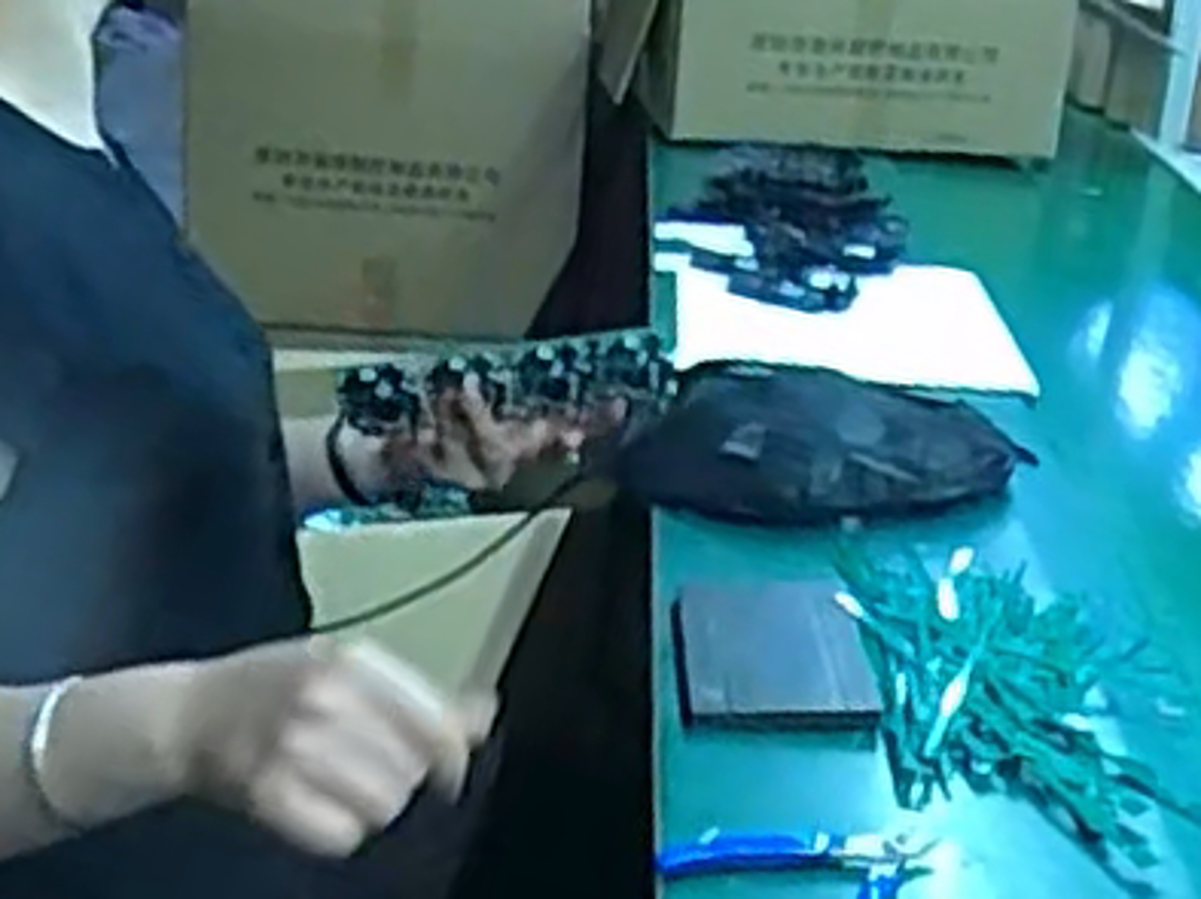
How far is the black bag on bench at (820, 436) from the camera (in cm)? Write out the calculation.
Edges: (638, 425), (1035, 461)
Real size ≈ 27.3 cm
Size in the image = sqrt((1035 - 638)^2 + (461 - 425)^2) = 399 px
Focal length ≈ 1840 px
Distance from the camera = focal length * real size / size in the image = 1840 * 27.3 / 399 = 125.9 cm
